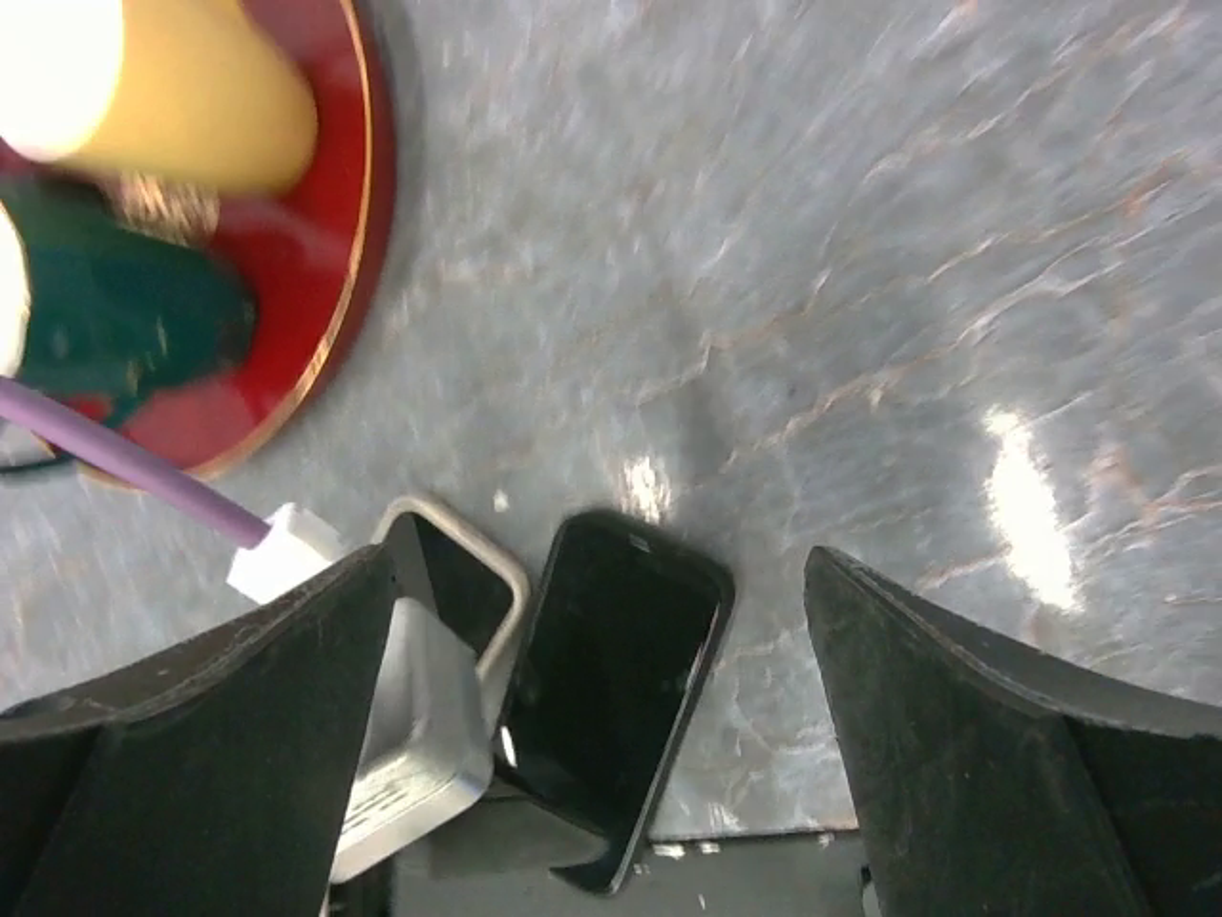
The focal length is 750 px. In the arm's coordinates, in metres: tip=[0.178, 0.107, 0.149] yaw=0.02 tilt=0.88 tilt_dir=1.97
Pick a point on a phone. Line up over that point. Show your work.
Phone: pixel (634, 606)
Going straight down, the gripper lands at: (757, 492)
Gap right in the picture ≈ -0.046 m
Gap up in the picture ≈ -0.045 m
Picture right, in the arm's axes = (cos(yaw), sin(yaw)) = (cos(0.02), sin(0.02)) = (1.000, 0.020)
Picture up, in the arm's axes = (-sin(yaw), cos(yaw)) = (-0.020, 1.000)
Move = gap right × picture right + gap up × picture up = -0.046 × (1.000, 0.020) + (-0.045) × (-0.020, 1.000) = (-0.045, -0.046) m
New position = tip + move = (0.178, 0.107) + (-0.045, -0.046) = (0.133, 0.061) m
Distance to move = √((-0.045)² + (-0.046)²) = 0.064 m
Lined up already (within 0.02 m)? 0.064 ≥ 0.02, so no
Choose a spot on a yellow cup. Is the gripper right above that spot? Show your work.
Yellow cup: pixel (176, 90)
Going straight down, the gripper lands at: (757, 492)
Gap right in the picture ≈ -0.192 m
Gap up in the picture ≈ 0.148 m
Picture right, in the arm's axes = (cos(yaw), sin(yaw)) = (cos(0.02), sin(0.02)) = (1.000, 0.020)
Picture up, in the arm's axes = (-sin(yaw), cos(yaw)) = (-0.020, 1.000)
Move = gap right × picture right + gap up × picture up = -0.192 × (1.000, 0.020) + 0.148 × (-0.020, 1.000) = (-0.195, 0.144) m
New position = tip + move = (0.178, 0.107) + (-0.195, 0.144) = (-0.017, 0.251) m
Distance to move = √((-0.195)² + 0.144²) = 0.242 m
Lined up (within 0.02 m)? 0.242 ≥ 0.02, so no
